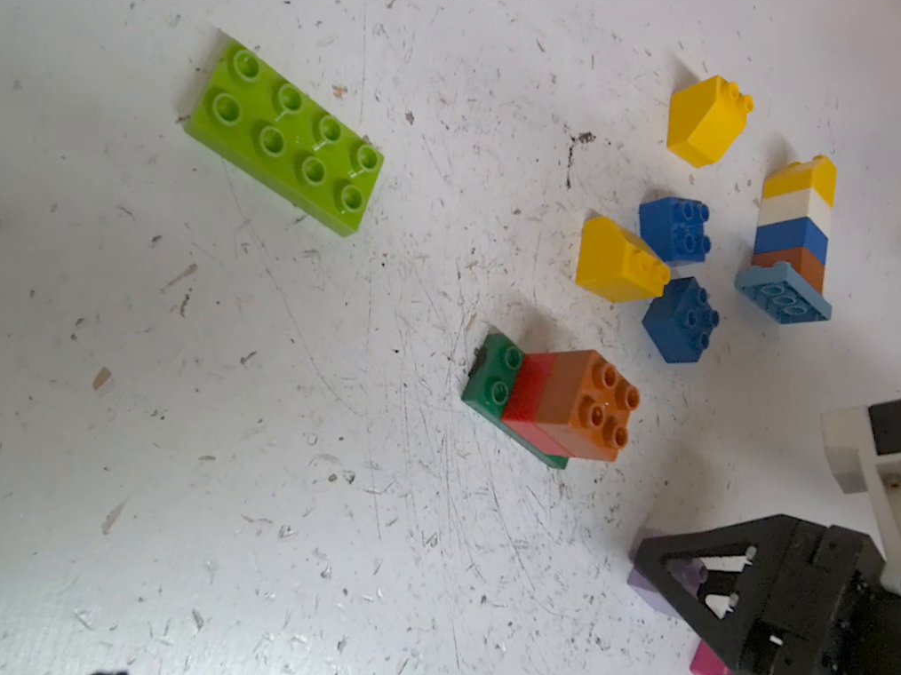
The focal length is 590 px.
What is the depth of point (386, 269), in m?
0.233
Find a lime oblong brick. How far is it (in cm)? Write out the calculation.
Position in the image: (257, 120)
Endpoints: (262, 182), (316, 102)
Size in the image = sqrt((316 - 262)**2 + (182 - 102)**2) = 97 px
Real size ~ 3.4 cm
Distance = focal length * real size / size in the image = 590 * 3.4 / 97 = 20.7 cm
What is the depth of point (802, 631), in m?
0.228
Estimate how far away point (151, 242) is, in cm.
18.5
